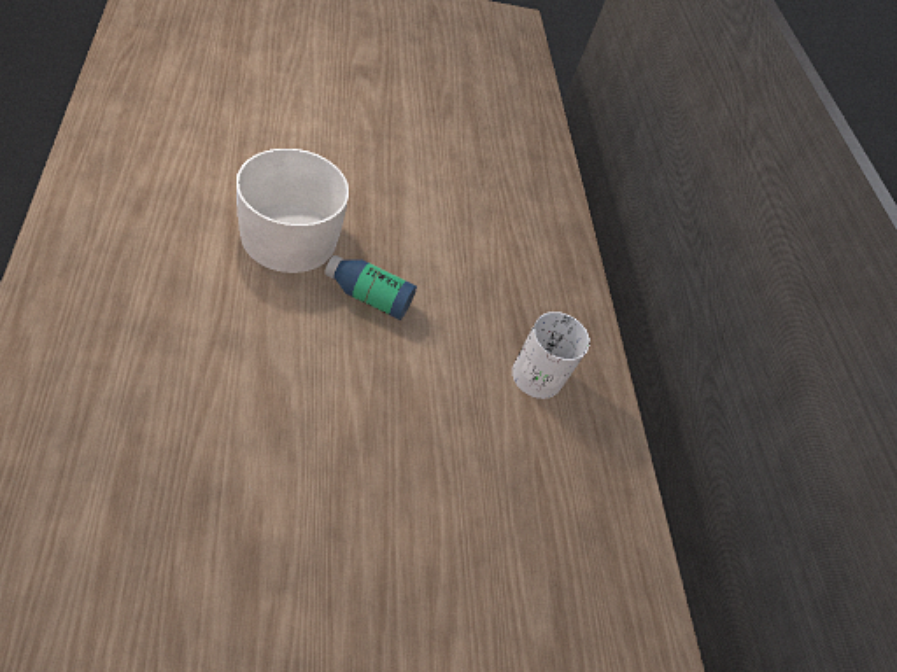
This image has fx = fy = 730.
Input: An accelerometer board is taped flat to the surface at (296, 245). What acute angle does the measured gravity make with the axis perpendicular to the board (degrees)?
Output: 87
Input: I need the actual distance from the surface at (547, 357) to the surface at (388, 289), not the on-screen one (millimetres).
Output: 226
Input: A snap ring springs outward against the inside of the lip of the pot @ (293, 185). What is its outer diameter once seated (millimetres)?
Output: 138
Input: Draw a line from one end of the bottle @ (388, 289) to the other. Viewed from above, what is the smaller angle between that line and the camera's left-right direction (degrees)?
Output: 23
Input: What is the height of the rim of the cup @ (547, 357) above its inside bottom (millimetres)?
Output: 88
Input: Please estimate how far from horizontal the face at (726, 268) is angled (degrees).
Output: 90
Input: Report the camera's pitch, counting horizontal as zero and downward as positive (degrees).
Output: 51
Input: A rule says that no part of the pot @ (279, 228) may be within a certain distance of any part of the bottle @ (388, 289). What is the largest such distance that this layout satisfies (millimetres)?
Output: 14
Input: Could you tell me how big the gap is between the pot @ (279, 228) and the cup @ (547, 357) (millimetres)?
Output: 289
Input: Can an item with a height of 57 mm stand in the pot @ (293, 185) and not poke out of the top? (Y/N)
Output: Y
